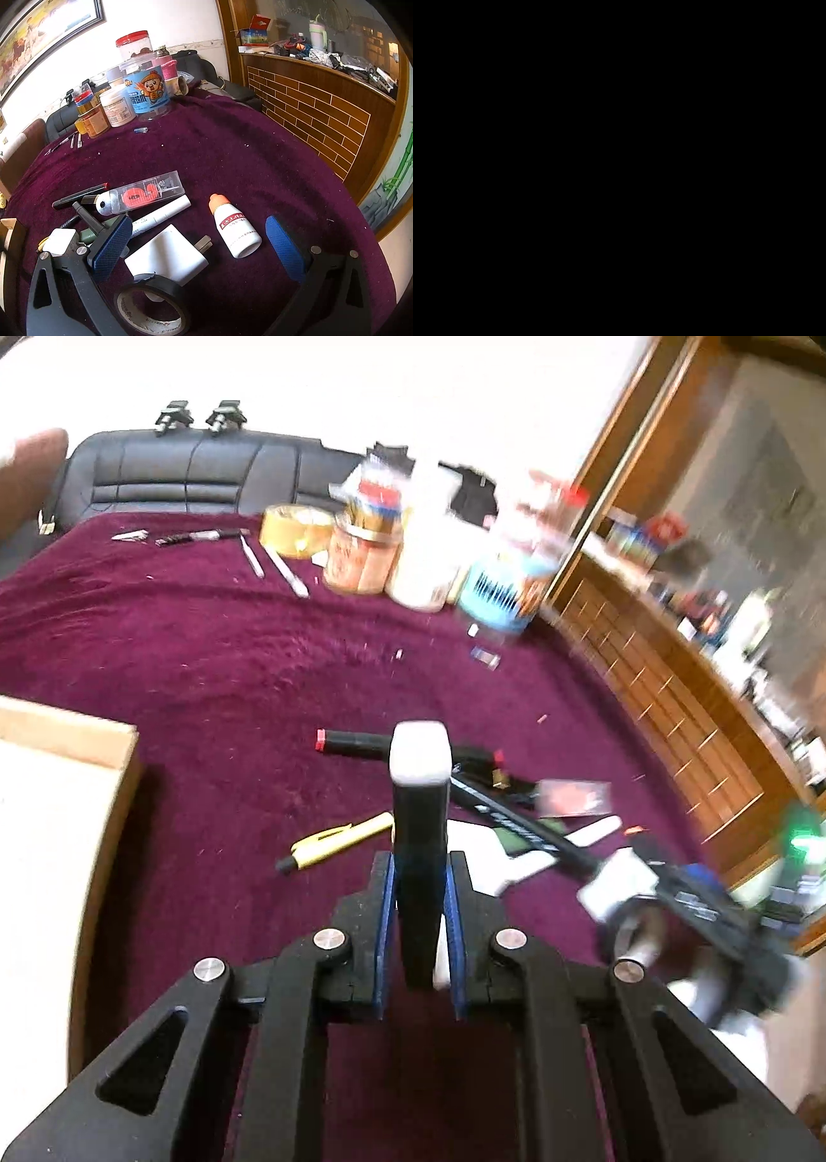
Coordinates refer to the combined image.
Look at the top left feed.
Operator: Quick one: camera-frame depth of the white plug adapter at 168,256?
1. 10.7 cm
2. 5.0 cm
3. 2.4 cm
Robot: 1
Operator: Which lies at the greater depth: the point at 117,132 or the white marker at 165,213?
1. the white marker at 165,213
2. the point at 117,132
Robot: 2
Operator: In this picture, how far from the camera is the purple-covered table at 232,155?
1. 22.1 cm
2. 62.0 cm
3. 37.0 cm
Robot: 1
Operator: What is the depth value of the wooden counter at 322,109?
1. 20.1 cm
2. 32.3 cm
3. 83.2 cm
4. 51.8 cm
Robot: 4
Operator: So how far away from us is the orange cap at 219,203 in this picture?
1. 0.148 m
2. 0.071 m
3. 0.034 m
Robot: 1
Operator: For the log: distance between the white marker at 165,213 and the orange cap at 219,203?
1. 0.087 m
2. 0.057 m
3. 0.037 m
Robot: 2
